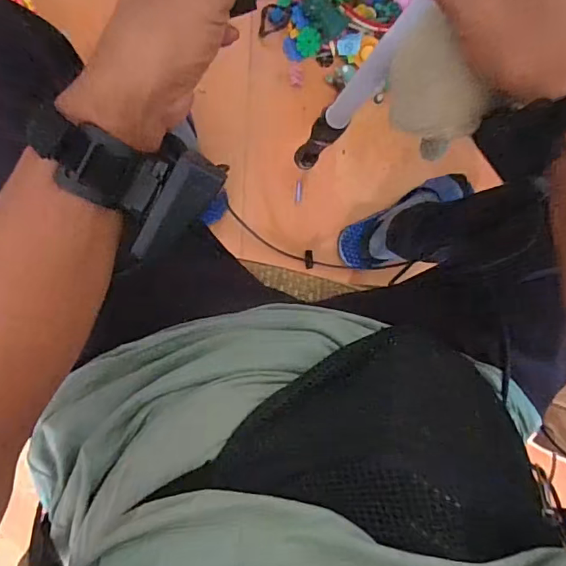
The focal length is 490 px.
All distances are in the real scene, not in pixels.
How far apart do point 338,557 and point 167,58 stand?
0.26m

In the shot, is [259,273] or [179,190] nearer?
[179,190]

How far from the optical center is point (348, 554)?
23.9 cm

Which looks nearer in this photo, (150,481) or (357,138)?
(150,481)

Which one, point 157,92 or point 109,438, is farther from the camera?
point 109,438

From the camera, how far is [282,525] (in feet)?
0.79

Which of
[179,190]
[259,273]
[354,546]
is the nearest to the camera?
[354,546]

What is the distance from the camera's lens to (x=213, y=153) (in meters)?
0.84

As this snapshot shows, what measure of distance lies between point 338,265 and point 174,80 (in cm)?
61.5

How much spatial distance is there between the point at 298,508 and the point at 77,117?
0.23 m

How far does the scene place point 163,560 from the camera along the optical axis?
0.24 metres

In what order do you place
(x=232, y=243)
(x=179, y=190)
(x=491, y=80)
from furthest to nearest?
(x=232, y=243) → (x=491, y=80) → (x=179, y=190)

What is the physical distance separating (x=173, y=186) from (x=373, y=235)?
0.57m

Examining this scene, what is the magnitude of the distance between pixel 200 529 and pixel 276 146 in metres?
0.71

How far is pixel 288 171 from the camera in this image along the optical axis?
0.86m

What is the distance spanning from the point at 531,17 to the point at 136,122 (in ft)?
0.75

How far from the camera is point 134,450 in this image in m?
0.33

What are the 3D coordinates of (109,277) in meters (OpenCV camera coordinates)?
(-0.107, -0.003, 0.301)

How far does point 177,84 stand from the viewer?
0.850 ft

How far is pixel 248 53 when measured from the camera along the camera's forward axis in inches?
33.43

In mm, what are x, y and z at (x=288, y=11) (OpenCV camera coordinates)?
(9, -465, 836)

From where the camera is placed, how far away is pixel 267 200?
0.85 metres

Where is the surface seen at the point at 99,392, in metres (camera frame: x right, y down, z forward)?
(-0.138, 0.082, 0.368)
